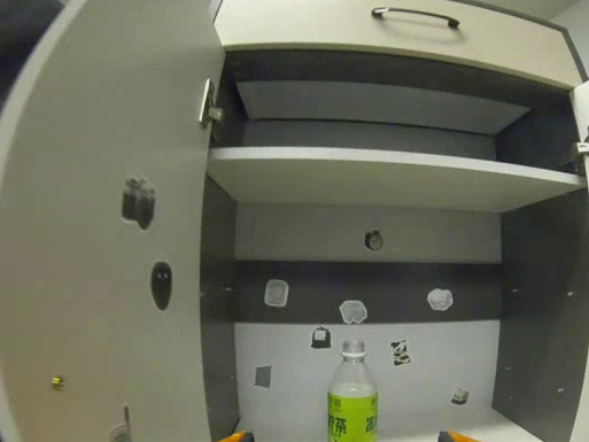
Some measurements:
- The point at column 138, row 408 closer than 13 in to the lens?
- yes
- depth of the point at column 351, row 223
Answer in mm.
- 627 mm
